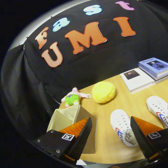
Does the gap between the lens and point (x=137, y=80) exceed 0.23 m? Yes
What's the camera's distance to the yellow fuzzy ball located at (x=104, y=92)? ~0.414 m
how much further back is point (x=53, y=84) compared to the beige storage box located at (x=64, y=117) ~0.629 m
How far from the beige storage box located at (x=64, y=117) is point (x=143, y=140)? ~0.447 m
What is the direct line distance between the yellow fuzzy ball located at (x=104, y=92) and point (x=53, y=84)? ~0.846 m
